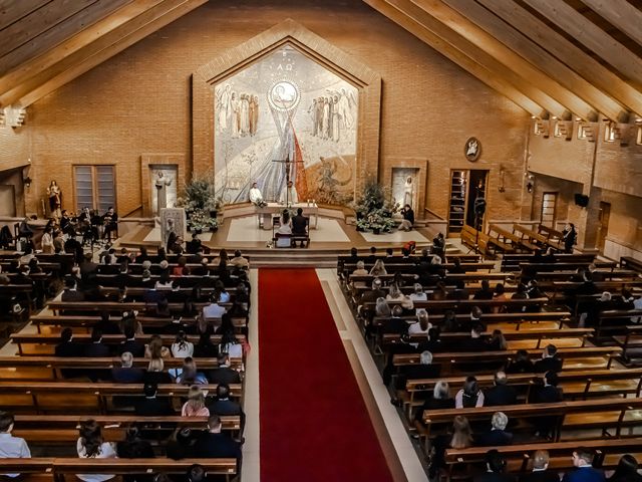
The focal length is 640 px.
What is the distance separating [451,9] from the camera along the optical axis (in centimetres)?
1565

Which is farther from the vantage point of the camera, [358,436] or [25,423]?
[358,436]

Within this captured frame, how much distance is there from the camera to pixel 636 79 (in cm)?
1205

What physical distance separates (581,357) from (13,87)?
15.4m

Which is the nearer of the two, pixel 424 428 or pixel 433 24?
pixel 424 428

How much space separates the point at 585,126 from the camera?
18.7m

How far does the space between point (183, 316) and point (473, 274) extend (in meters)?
6.76

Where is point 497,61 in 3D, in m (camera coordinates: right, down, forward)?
(5.06, -5.15, 18.55)

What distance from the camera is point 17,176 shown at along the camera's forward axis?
2123 cm

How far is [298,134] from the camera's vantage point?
2284cm

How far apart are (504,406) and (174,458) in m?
3.78

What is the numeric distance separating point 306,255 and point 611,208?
32.3ft

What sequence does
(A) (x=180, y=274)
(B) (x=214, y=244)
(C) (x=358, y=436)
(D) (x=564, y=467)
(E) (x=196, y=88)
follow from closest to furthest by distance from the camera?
1. (D) (x=564, y=467)
2. (C) (x=358, y=436)
3. (A) (x=180, y=274)
4. (B) (x=214, y=244)
5. (E) (x=196, y=88)

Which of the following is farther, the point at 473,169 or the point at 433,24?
the point at 473,169

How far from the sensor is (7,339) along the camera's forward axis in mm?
11312

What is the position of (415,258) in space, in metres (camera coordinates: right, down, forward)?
(2.16, 0.40, 14.73)

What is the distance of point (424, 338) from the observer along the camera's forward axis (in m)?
9.59

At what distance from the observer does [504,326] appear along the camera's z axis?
40.3ft

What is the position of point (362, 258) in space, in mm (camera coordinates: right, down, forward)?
(984, 415, 15250)

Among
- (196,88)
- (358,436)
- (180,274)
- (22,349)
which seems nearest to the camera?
(358,436)

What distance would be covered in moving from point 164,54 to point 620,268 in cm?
1525

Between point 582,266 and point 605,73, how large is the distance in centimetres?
448

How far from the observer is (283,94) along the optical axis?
2255cm
